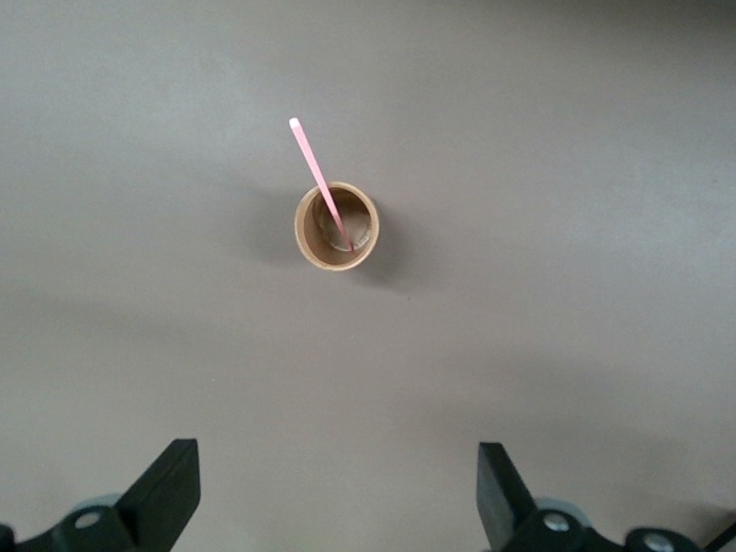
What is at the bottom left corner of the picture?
It is a black gripper finger with a round bolt on it.
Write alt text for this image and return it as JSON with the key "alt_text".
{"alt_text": "A pink stick leaning in a round tan cup on a plain grey surface, seen from above between two black gripper fingers."}
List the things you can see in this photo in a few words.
Round container, thin pink stick, gripper fingers, grey surface
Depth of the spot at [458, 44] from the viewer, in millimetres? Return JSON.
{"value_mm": 535}
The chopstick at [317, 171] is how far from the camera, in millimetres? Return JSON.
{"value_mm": 417}
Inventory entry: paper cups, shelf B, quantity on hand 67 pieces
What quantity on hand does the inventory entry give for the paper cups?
The entry gives 67 pieces on hand.
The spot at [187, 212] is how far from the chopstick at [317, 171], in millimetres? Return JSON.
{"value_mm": 238}
